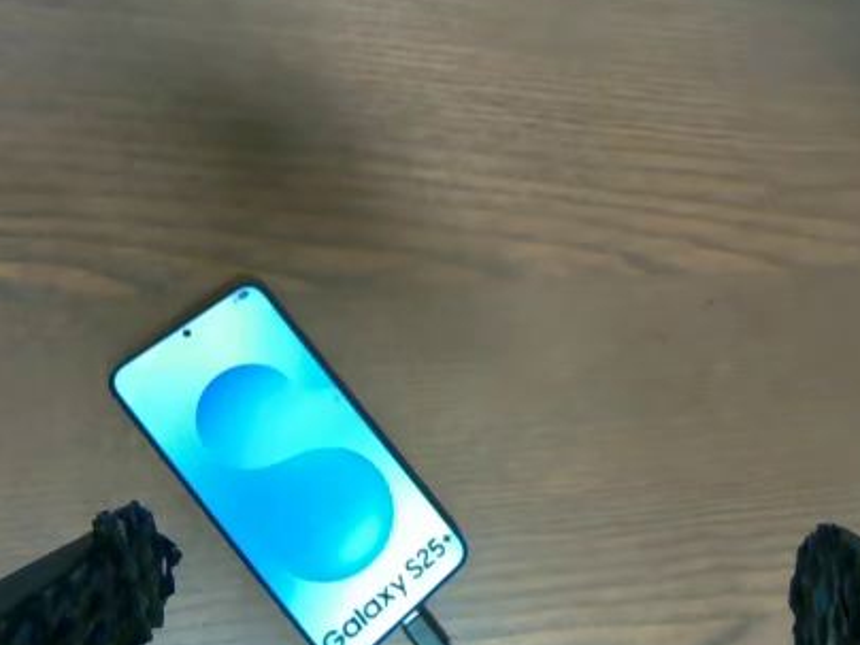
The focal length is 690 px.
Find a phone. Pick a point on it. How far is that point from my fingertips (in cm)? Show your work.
Where the fingertips would meet: at (473, 564), depth: about 9.5 cm
Phone: at (320, 507), depth: about 28.9 cm
Forward = object depth - fingertip depth = 28.9 - 9.5 = 19.4 cm
Right of the fingertips: about -6.6 cm
Down from the fingertips: about 4.5 cm
Distance = sqrt(forward^2 + right^2 + down^2) = sqrt(19.4^2 + (-6.6)^2 + 4.5^2) = 21.0 cm
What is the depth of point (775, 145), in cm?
42.6
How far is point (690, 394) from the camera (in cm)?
36.4
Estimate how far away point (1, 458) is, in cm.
26.9
